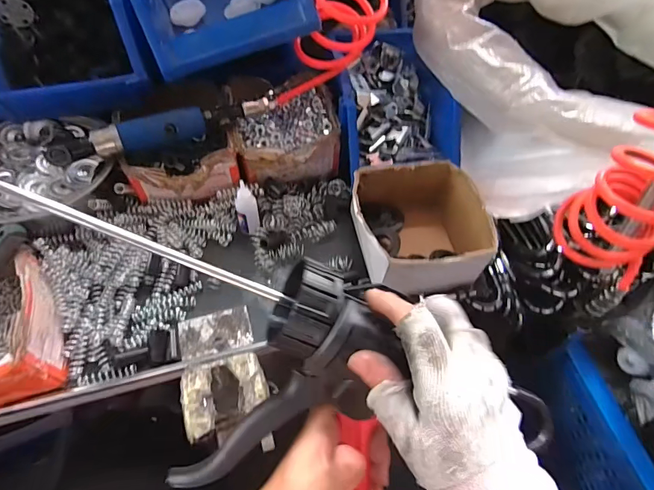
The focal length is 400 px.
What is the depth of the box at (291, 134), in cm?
55.4
